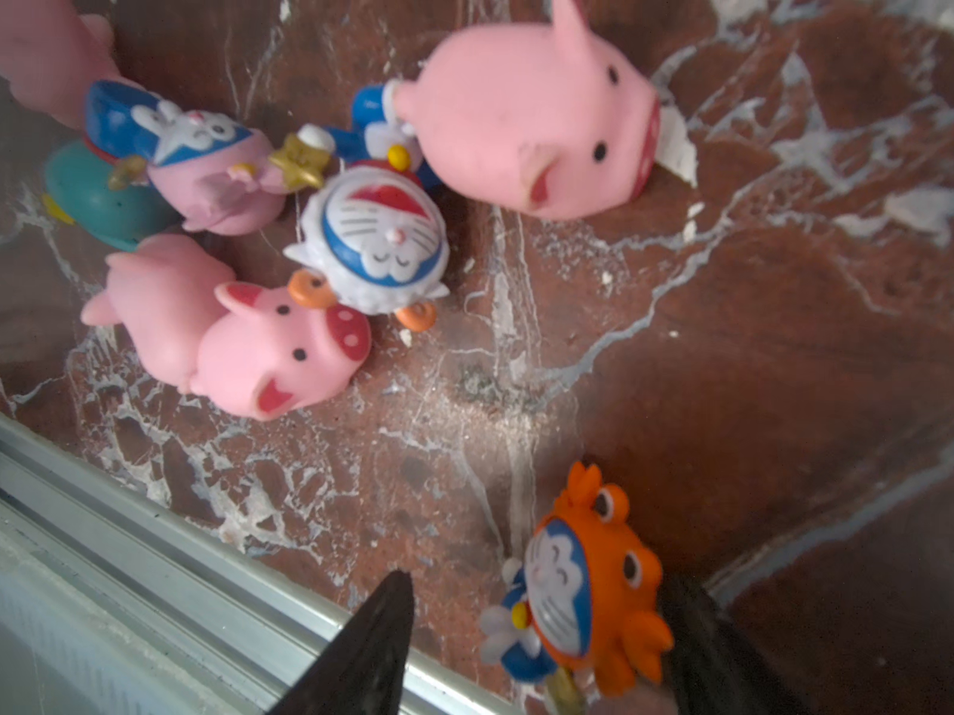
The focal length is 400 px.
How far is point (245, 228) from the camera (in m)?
0.114
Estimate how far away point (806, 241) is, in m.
0.078
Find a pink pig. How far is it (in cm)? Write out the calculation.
Pixel: (530, 109)
Edge pixels: (458, 31), (611, 207)
Apparent size = √((611 - 458)² + (207 - 31)²) = 233 px
Actual size ≈ 4.2 cm
Distance = focal length · actual size / apparent size = 400 · 4.2 / 233 = 7.2 cm
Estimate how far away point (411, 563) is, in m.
0.126
